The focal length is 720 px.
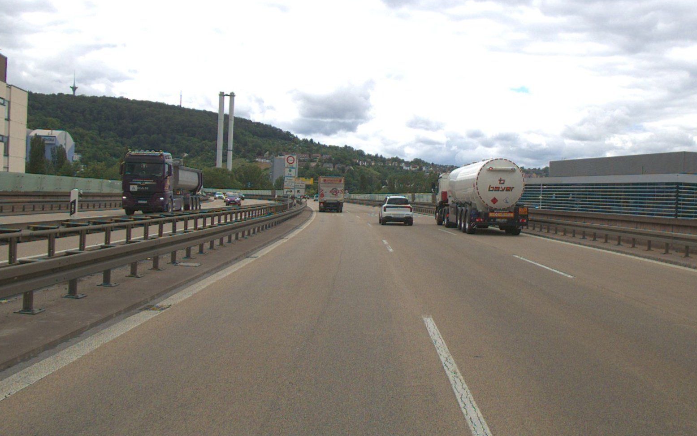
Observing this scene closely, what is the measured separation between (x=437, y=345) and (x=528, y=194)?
83.3 feet

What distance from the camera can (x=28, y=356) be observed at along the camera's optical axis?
6882mm

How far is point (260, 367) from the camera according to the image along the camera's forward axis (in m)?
6.69

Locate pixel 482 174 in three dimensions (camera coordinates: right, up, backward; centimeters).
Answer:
(639, 196, -3422)

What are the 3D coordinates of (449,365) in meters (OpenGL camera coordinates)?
(0.95, -1.32, -6.81)

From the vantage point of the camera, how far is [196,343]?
7.66 meters

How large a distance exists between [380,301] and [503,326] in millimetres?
2514

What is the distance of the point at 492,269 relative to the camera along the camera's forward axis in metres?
16.4

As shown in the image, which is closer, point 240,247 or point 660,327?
point 660,327

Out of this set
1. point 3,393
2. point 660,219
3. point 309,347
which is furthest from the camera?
point 660,219

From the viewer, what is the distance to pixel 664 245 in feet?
79.4

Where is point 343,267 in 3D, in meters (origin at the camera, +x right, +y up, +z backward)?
(-0.12, -1.06, -16.51)

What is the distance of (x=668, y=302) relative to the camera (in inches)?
448

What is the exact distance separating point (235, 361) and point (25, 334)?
2410mm

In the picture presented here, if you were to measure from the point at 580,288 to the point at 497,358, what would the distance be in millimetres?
6447

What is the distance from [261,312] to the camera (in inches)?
388

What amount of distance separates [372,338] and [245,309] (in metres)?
2.61

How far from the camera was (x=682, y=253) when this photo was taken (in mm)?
21143

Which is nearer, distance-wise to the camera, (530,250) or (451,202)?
(530,250)

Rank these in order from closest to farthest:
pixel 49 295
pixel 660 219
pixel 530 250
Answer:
pixel 49 295
pixel 530 250
pixel 660 219

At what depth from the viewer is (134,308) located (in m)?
9.94

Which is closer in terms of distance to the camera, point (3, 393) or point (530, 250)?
point (3, 393)

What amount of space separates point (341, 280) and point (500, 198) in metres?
19.3
